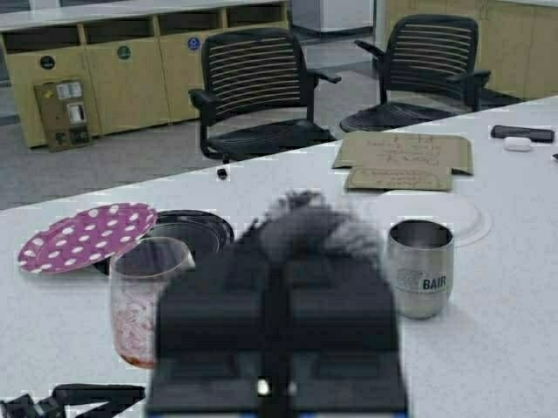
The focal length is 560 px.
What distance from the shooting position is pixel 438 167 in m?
1.088

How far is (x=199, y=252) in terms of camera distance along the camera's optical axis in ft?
2.815

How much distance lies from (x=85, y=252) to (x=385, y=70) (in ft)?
5.997

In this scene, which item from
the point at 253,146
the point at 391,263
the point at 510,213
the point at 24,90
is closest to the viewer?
the point at 391,263

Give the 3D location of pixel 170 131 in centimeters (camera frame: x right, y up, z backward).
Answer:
(-95.2, 47.6, -411.3)

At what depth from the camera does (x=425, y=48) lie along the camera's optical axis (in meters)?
2.348

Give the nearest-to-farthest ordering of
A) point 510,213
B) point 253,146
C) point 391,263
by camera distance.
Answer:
point 391,263 → point 510,213 → point 253,146

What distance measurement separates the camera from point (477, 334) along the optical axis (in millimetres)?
661

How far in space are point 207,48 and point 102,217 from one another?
125.9 cm

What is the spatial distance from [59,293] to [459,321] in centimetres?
53.2

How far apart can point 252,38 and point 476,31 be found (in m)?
0.895

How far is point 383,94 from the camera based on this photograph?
245.9cm

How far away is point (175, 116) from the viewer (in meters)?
4.113

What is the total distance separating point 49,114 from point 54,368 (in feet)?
11.465

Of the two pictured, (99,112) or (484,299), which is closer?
(484,299)

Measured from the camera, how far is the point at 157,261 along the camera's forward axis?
0.445 m

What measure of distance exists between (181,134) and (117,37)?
813 millimetres

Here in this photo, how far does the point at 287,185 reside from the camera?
1075mm

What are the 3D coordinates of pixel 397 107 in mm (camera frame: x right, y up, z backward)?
(419, 388, -2457)

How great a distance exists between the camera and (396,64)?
2.411 metres

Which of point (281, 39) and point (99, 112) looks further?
point (99, 112)

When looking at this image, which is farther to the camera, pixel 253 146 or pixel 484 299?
pixel 253 146

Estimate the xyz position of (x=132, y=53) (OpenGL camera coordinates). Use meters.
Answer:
(-1.160, 0.983, -3.864)
